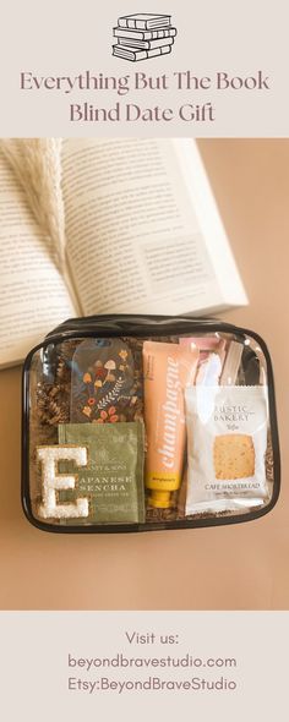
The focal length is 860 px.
Give an estimate of the overall length of the white paper packet at x=225, y=447. I need it in cm. 9.9
i need the depth for the green tea packet at x=108, y=470
I need it in cm. 67.0
Would a ruler show the clear zippered pouch as wider than 30 cm? (yes/no) No.
Before I do anything, I need to know how wide the green tea packet at x=108, y=470 is. I need it in cm. 6.9
